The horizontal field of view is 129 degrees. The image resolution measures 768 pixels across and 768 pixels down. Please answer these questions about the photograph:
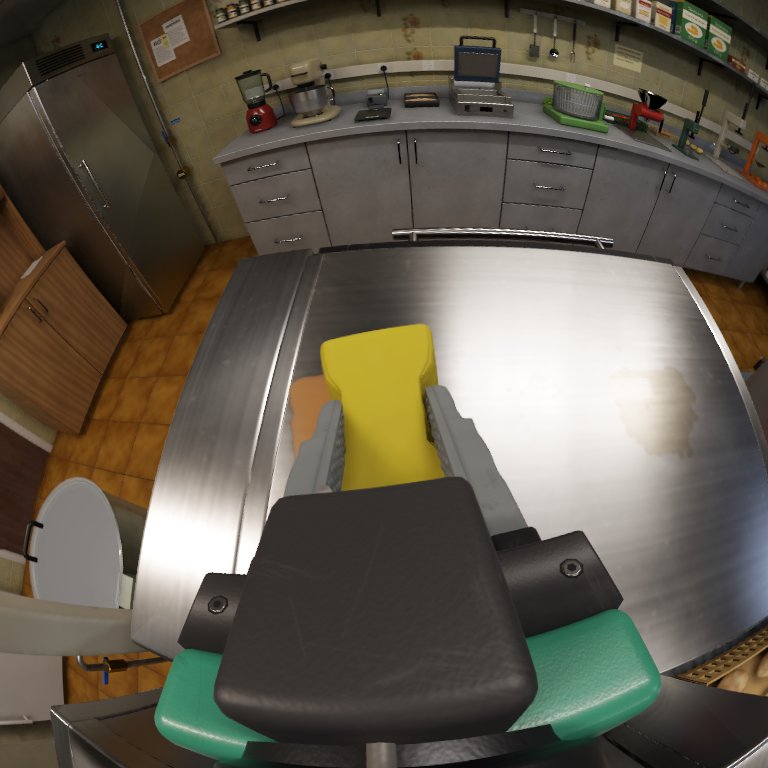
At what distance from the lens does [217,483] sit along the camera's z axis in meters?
0.17

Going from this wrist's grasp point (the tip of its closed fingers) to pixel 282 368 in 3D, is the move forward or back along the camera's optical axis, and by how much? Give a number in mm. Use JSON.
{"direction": "forward", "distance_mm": 44}

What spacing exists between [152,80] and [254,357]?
2.61 meters

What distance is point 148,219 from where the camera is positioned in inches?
65.83

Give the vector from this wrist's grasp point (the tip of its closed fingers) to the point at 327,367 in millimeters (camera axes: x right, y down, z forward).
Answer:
(-30, -20, 4)

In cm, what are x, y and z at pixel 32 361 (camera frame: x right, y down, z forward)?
(-196.8, -12.6, 117.2)

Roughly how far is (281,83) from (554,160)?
1.59 meters

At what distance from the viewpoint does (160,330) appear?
197.2cm

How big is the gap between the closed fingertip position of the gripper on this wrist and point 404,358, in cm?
2.6

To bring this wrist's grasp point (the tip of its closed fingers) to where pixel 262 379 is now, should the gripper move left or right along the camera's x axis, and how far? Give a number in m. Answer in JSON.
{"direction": "left", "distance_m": 0.079}

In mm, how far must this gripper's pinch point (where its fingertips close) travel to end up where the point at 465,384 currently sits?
52

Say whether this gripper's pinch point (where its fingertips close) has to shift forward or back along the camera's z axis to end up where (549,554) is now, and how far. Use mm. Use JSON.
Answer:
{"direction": "back", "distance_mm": 115}

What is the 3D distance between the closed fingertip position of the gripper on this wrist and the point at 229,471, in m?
0.10

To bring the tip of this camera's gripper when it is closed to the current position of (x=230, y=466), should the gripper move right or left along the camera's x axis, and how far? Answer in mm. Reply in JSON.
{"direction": "left", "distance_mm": 90}

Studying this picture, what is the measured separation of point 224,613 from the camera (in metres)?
0.05

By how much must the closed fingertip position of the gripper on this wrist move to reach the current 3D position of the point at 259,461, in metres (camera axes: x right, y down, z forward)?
(-0.071, 0.032, 0.011)

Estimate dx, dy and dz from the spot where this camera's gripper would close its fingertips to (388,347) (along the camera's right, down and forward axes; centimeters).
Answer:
(0.1, -3.1, 0.6)

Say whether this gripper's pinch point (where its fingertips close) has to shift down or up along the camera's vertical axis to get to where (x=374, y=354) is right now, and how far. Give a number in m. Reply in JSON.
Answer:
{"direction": "up", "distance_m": 0.027}

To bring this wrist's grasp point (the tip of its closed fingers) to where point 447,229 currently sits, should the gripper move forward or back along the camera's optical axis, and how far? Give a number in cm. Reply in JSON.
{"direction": "forward", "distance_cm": 13.3}

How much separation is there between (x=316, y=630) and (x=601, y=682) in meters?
0.04
